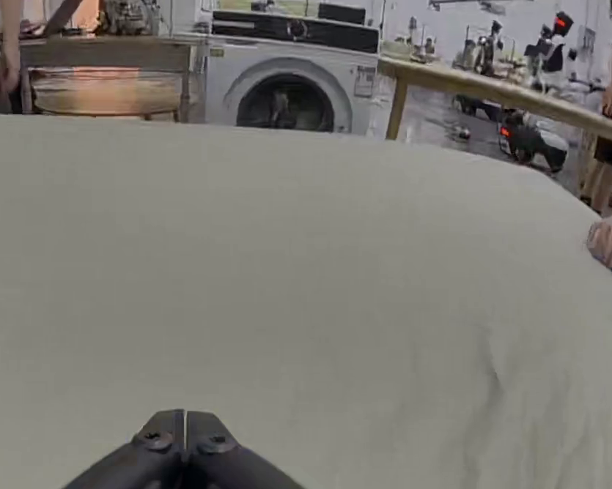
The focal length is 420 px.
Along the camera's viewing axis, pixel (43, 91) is 163.3 cm out.
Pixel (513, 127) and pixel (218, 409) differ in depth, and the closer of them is pixel (218, 409).
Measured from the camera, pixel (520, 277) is 51.0 cm away.
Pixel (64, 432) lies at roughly 21.3 cm from the camera.
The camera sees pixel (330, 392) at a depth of 30.0 cm.
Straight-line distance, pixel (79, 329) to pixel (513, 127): 439.3 cm.
